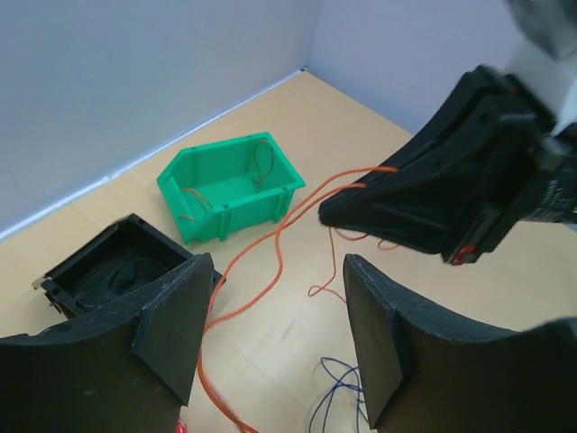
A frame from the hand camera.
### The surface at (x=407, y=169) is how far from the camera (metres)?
Around 0.205 metres.

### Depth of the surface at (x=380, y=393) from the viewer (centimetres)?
Around 8.7 centimetres.

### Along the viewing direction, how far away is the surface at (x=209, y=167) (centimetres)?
Around 53.7 centimetres.

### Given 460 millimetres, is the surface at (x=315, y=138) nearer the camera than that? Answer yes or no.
No.

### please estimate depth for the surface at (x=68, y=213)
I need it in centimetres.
Around 48.5 centimetres.

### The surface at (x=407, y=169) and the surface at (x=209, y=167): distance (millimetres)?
Around 387 millimetres.

